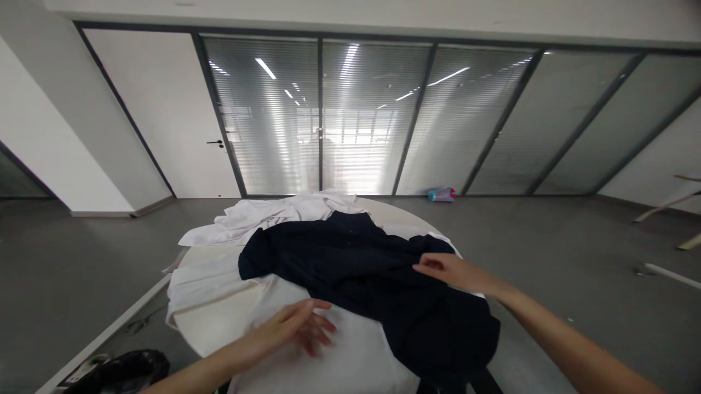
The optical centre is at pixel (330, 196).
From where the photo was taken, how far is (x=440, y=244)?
1.638 ft

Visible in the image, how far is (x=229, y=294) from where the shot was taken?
0.37m

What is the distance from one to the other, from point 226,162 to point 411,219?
7.459ft

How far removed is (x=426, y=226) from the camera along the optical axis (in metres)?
0.62

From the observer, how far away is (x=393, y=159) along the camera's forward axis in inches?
91.71

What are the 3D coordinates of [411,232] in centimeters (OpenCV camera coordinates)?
(26.7, 15.6, 57.1)

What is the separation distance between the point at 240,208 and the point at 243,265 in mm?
325

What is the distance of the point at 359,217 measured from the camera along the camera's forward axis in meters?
0.63

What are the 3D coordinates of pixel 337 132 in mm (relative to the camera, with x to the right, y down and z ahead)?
(238, -2763, 5559)

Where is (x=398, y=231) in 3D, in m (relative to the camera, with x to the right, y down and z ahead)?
(0.228, 0.152, 0.578)

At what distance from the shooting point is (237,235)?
558mm

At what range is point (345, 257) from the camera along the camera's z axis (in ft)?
1.39

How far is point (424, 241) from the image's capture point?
1.677ft

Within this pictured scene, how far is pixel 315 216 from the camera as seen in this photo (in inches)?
24.19
